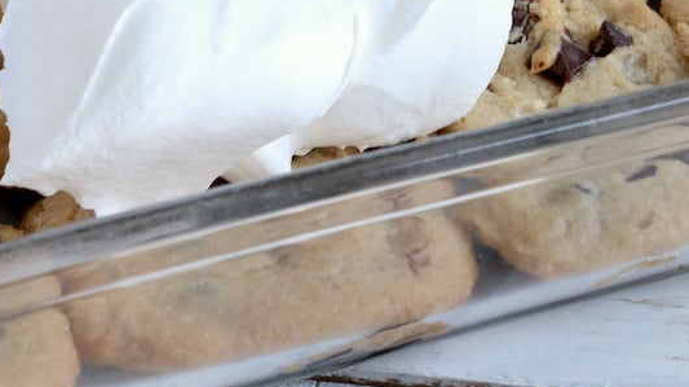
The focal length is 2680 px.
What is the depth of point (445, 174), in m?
0.447
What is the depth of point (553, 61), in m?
0.487
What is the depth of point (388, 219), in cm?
45.1
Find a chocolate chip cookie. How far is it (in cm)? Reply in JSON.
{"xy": [275, 285], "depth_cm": 45.2}
